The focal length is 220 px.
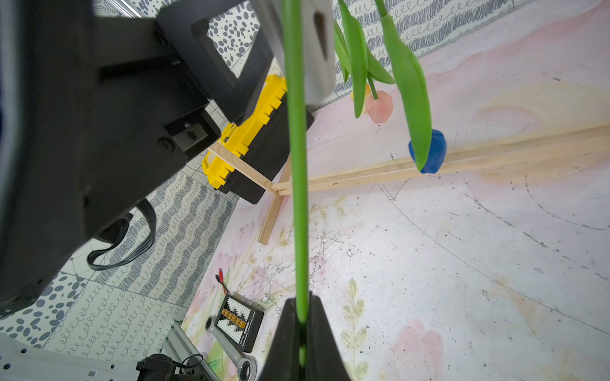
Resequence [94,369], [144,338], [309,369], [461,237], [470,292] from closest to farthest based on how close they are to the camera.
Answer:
[309,369]
[470,292]
[461,237]
[94,369]
[144,338]

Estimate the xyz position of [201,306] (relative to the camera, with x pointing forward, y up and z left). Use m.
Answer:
(0.621, -0.306, 0.292)

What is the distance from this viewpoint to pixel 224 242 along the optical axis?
2.349 feet

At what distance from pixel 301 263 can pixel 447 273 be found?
272 millimetres

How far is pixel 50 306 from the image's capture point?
0.51 meters

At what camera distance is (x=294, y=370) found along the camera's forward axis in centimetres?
6.2

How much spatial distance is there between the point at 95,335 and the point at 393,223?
0.78 metres

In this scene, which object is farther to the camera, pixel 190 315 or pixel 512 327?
pixel 190 315

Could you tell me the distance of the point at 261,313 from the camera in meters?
0.44

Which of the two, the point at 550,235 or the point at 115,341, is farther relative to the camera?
the point at 115,341

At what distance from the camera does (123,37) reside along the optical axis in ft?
0.31

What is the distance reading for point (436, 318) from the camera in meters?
0.26

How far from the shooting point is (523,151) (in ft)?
0.83

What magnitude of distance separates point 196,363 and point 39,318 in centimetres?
38.9

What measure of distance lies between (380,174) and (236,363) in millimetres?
420

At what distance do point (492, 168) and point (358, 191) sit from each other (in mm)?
201

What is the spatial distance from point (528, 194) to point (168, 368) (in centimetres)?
62.5

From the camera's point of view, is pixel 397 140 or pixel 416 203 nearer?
pixel 416 203

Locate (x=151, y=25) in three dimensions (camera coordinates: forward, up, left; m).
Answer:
(0.108, 0.079, 0.079)

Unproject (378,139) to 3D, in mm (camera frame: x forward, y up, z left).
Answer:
(467, 101, -154)

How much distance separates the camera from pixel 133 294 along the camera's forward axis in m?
0.62

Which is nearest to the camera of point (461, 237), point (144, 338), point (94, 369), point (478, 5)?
point (461, 237)

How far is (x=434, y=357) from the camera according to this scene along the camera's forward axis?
0.803 feet
